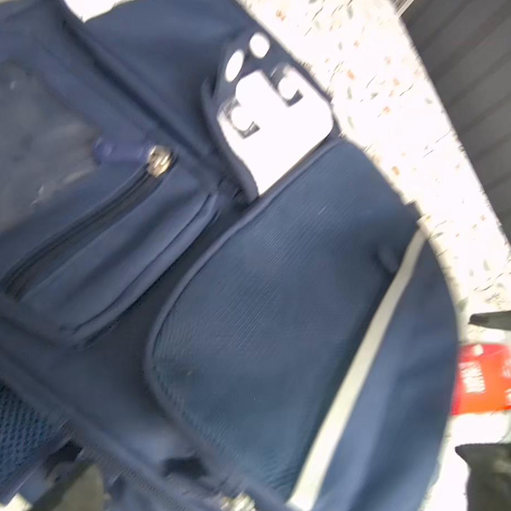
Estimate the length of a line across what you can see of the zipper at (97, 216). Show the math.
Actual span ≈ 10.4 cm
Opposite edges: (8, 294), (171, 153)
Apparent span = √((171 − 8)² + (294 − 153)²) = 216 px
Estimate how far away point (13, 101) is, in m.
0.200
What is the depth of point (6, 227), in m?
0.174
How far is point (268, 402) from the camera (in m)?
0.178
